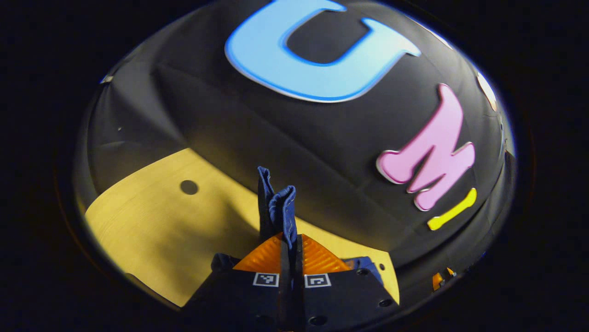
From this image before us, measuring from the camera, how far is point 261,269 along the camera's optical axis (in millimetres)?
70

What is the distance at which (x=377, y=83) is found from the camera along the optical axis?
156mm

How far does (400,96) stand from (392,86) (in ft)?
0.071

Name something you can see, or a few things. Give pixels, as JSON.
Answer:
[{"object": "yellow wooden table", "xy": [152, 216]}, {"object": "raised jeans", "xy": [276, 207]}]

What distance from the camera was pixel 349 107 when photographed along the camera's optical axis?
0.627 feet

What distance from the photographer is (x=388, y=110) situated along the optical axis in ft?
0.588

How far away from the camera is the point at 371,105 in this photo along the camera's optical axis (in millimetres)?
182

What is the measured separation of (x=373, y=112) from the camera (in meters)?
0.189

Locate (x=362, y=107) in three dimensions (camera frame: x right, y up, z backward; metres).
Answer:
(0.104, 0.104, -0.188)

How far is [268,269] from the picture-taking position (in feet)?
0.231

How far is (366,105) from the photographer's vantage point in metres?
0.185

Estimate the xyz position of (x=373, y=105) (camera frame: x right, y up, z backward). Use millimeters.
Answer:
(122, 108, -182)
